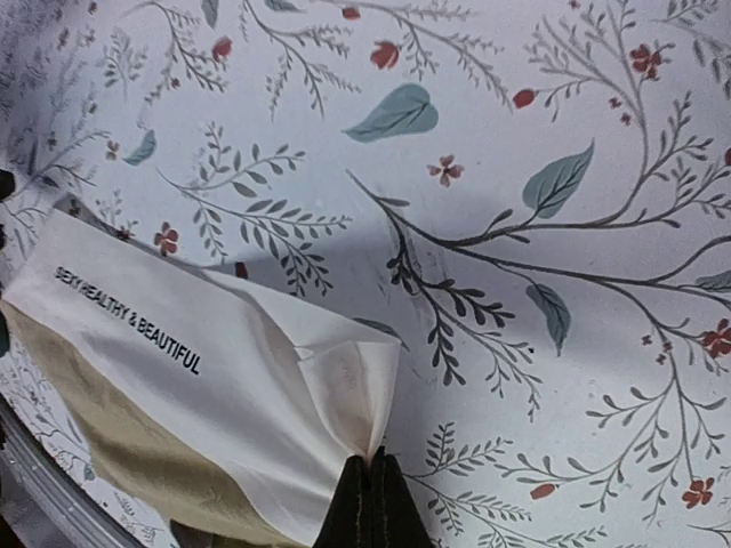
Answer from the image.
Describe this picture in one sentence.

A dark gripper pinches a white and tan piece of fabric with black lettering on it, above a pale surface patterned with branches, blue-grey leaves and small red flowers.

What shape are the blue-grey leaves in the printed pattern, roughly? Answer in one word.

Teardrop

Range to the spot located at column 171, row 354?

Roughly 15.4 centimeters from the viewpoint.

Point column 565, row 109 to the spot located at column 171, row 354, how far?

Estimated: 18.3 centimeters.

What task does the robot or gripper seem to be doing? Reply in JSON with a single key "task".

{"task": "gripping and moving or folding a piece of fabric"}

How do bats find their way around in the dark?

Many bats make high-pitched calls and listen for the echoes.

